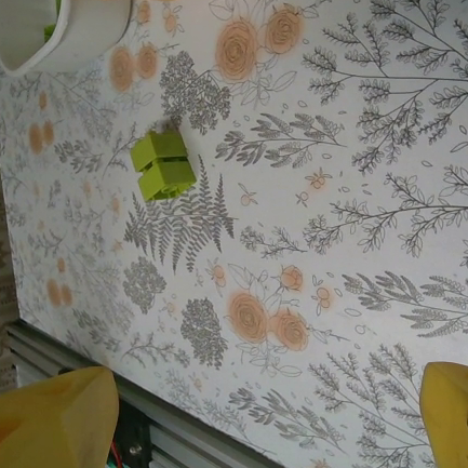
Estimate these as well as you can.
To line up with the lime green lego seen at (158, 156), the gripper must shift left.
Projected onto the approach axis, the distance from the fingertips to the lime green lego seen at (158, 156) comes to 243 mm.
